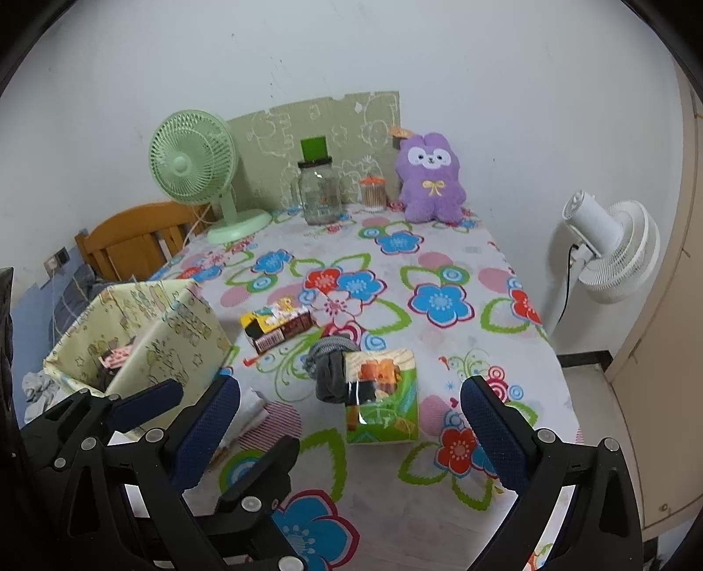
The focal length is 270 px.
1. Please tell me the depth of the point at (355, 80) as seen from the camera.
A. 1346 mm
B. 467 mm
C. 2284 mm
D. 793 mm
B
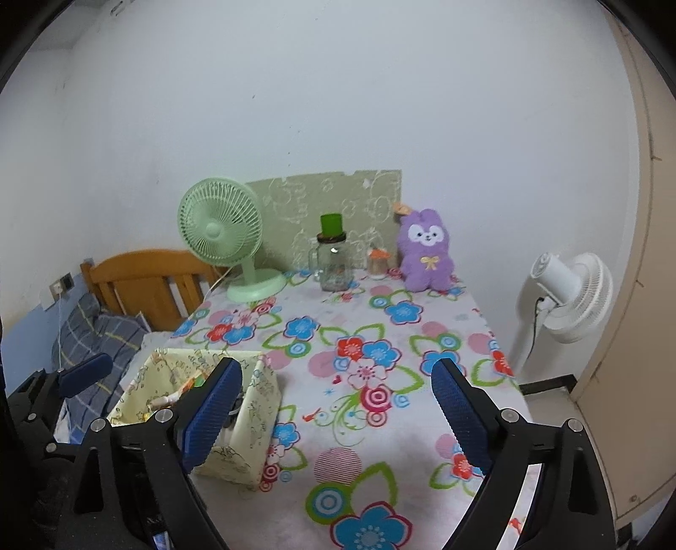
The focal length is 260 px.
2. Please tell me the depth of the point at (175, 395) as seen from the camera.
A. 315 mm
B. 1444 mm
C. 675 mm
A
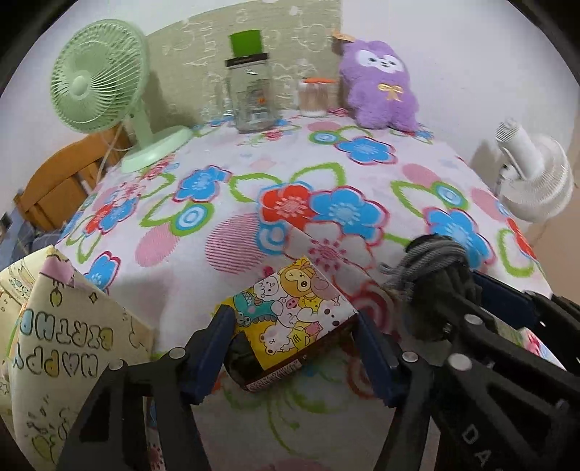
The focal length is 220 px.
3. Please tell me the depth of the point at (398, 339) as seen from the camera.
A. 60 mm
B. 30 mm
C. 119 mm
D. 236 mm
C
